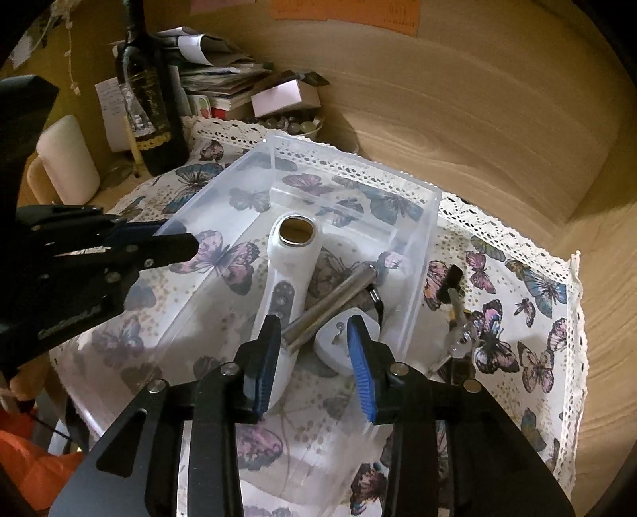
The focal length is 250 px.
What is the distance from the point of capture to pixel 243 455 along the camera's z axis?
122 mm

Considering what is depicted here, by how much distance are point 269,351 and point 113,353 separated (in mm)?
167

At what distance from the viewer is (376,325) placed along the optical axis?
0.155 meters

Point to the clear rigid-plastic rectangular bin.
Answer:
(418,254)

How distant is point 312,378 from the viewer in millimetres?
160

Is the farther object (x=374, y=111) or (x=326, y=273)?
(x=374, y=111)

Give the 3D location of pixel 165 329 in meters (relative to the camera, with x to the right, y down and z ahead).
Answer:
(-0.120, 0.053, 0.169)

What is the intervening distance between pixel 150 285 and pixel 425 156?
0.373m

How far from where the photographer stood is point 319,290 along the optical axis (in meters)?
0.201

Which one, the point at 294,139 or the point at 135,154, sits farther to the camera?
the point at 135,154

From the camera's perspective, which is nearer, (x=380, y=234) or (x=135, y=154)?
(x=380, y=234)

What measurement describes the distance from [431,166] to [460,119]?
0.088 metres

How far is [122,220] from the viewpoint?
0.392 feet

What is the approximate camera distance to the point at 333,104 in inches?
11.99

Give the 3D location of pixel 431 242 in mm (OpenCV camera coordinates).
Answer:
(77, -14, 145)

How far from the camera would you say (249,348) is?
0.091m

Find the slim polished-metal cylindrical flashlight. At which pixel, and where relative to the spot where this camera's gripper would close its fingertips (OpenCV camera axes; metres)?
(334,300), offset (0.014, -0.011, 0.041)

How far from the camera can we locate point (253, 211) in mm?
247

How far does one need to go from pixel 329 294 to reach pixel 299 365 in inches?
2.19
